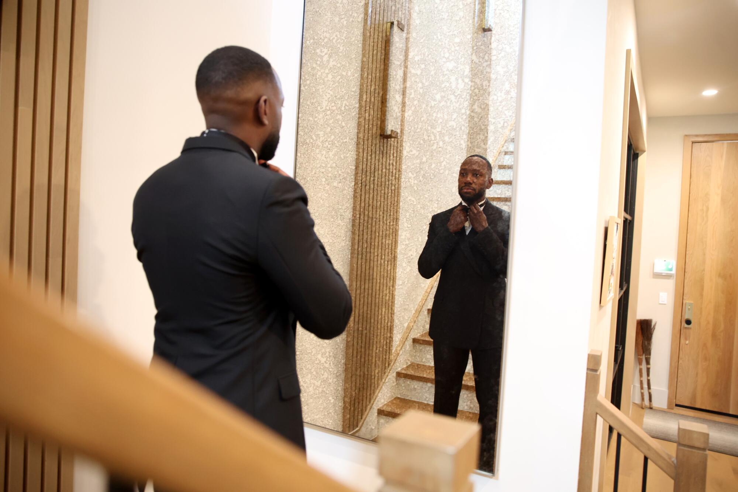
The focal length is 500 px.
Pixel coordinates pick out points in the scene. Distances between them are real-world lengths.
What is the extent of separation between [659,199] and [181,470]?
6.52 m

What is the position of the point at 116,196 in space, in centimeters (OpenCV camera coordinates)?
(-92, -18, 182)

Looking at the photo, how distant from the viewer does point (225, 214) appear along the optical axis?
1.03 m

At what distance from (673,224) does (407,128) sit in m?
4.77

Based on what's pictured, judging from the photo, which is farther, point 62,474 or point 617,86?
point 617,86

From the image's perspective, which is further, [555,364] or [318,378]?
[318,378]

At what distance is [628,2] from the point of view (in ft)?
8.90

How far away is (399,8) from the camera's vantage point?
2.26 m

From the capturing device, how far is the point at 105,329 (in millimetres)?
1829

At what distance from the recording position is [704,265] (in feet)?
18.0

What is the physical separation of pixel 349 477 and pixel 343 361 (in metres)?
0.51

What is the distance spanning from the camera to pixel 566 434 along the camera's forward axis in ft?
6.27

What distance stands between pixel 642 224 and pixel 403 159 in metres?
4.33

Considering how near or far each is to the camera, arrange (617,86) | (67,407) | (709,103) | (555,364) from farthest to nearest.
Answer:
(709,103) > (617,86) > (555,364) > (67,407)

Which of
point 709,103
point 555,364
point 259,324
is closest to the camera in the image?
point 259,324

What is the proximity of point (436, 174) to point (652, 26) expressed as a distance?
7.84 ft

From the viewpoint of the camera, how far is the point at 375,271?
2.30m

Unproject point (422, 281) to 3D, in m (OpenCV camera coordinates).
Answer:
(0.23, 0.15, 2.16)

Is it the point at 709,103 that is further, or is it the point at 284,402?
the point at 709,103

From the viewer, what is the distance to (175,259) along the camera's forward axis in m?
1.07

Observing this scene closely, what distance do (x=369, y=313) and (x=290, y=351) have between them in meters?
1.14

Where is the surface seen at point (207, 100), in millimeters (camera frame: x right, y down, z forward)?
(-374, -337, 1165)

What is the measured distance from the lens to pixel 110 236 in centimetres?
182
